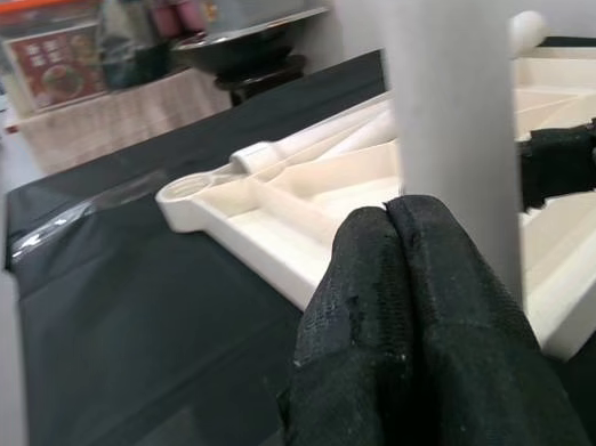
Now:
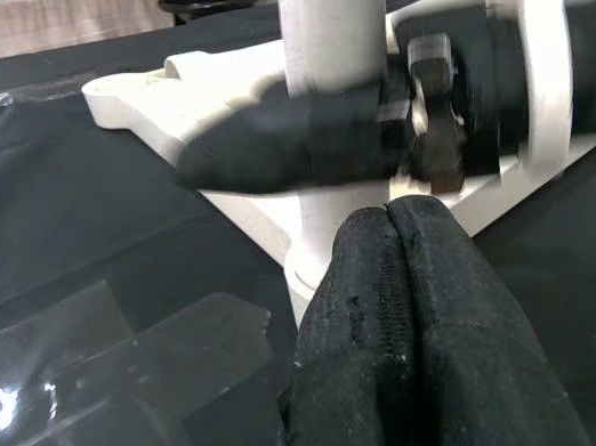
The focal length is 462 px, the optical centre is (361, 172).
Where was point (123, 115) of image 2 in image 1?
[197, 218]
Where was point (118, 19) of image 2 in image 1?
[180, 103]
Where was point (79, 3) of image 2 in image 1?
[146, 94]
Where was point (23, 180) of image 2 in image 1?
[108, 295]
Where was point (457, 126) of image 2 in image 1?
moved
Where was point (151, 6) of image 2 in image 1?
[208, 86]
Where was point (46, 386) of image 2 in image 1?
out of view
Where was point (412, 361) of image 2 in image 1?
on the gripper
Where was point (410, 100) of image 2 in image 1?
moved
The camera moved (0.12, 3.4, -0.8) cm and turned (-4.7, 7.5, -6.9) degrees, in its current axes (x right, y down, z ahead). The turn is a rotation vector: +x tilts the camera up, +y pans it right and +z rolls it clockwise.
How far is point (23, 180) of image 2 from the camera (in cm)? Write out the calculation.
Match in image 1: (108, 295)
Lens distortion: small
Without the rotation = (108, 295) rotated by (4.7, -7.5, 6.9) degrees = (16, 227)
Parallax in y = 227 - 180 = 47 px
Pixels from centre = 227 - 172 = 55 px
Depth = (focal length * move down - pixels from centre * move ahead) / parallax = (462 * 3.4 - 55 * (-0.8)) / 47 = (1570.8 - (-44)) / 47 = 1614.8 / 47 = 34.4 cm
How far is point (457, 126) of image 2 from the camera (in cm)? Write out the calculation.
Match in image 1: it moved, so can't triangulate
Depth: about 13.1 cm
